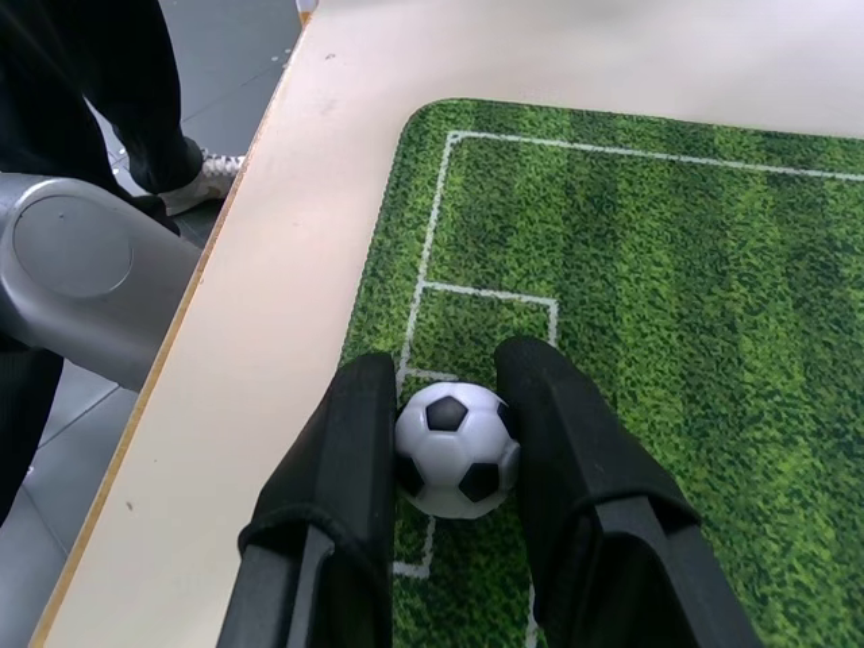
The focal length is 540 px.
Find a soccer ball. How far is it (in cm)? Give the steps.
Position in the image: (458, 447)
Opposite edges: (457, 382), (457, 519)
Size in pixels = 519 - 382 = 137 px
Physical size ≈ 2.0 cm
Distance from the camera = focal length * physical size / size in pixels = 540 * 2.0 / 137 = 7.9 cm
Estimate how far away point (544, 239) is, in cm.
12.3
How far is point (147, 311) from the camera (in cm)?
29.6
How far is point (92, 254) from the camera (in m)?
0.274
